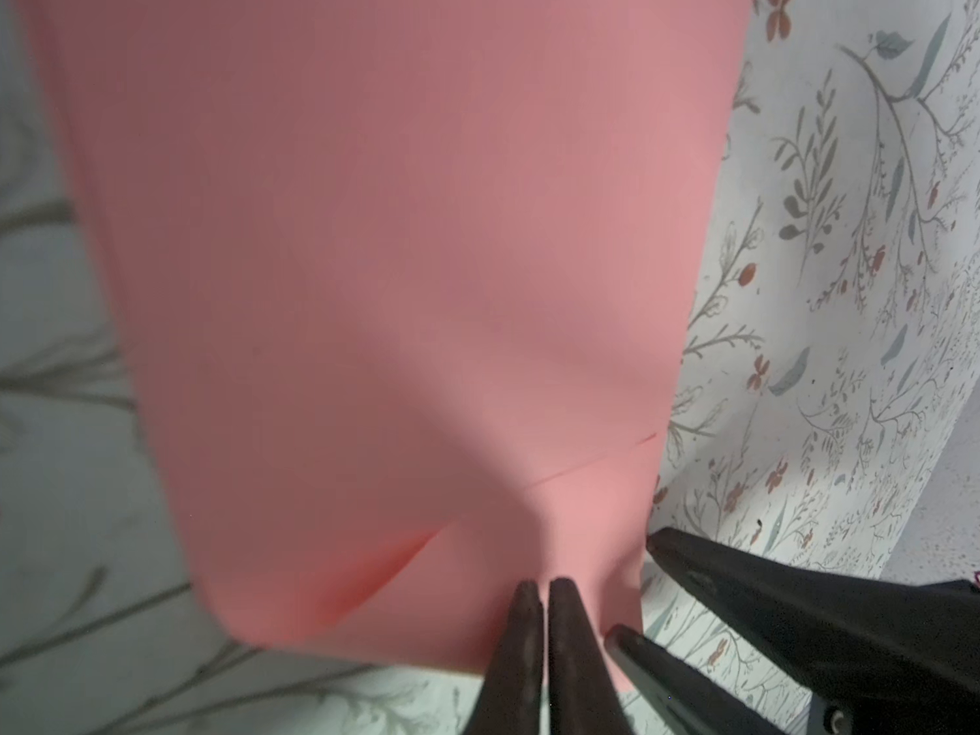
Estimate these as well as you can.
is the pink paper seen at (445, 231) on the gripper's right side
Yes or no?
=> No.
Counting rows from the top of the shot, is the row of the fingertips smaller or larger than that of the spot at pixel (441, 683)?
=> Smaller.
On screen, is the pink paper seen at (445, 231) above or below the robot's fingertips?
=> Above.
